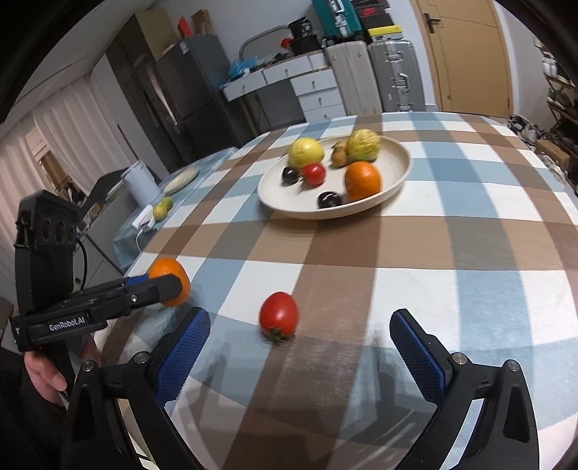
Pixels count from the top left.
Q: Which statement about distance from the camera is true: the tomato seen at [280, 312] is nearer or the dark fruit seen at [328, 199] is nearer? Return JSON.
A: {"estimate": "the tomato is nearer"}
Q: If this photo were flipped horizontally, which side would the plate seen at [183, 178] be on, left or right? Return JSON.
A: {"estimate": "right"}
